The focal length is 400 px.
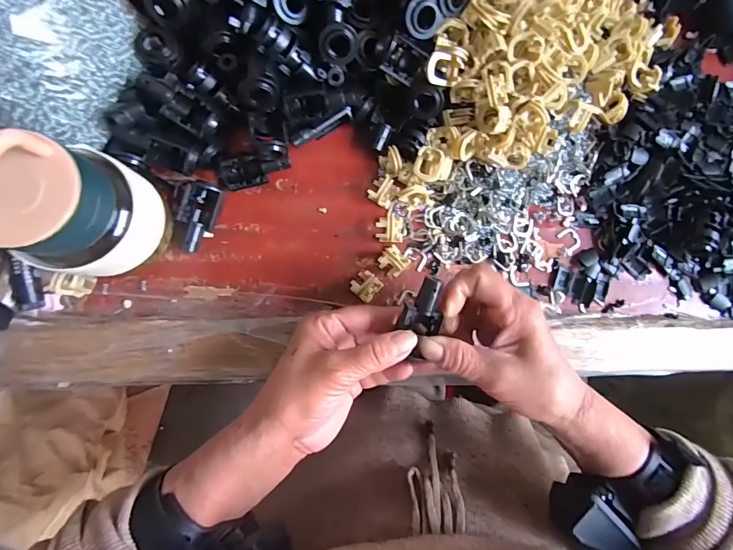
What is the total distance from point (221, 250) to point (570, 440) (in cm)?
28.6

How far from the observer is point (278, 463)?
0.801 ft

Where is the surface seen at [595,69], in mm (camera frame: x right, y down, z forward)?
(193, -173, 319)

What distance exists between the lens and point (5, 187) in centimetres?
20.9

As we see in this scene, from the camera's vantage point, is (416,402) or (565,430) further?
(416,402)

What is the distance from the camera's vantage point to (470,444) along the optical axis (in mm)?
344

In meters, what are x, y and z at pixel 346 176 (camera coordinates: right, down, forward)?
(-0.016, -0.084, 0.336)

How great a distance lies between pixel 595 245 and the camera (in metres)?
0.350

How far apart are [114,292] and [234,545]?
19.5cm

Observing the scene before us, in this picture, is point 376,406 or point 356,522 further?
point 376,406

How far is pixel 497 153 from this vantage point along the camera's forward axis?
309mm

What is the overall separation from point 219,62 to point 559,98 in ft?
0.844

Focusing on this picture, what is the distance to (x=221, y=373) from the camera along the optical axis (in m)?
0.311

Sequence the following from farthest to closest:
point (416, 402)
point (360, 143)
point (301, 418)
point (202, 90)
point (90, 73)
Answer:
point (416, 402), point (360, 143), point (202, 90), point (90, 73), point (301, 418)

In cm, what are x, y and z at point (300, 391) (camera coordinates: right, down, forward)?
(-3.7, 6.5, 23.2)

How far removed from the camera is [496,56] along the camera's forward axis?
296 millimetres

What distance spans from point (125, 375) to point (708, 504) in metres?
0.397

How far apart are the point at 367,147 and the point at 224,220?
0.428 feet

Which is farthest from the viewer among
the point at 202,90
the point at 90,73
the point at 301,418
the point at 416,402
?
the point at 416,402

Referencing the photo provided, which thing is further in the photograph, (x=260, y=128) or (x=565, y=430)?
(x=260, y=128)

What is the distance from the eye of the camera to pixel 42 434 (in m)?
0.515

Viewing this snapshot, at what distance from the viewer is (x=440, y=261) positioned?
13.21 inches

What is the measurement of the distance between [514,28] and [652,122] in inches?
6.04
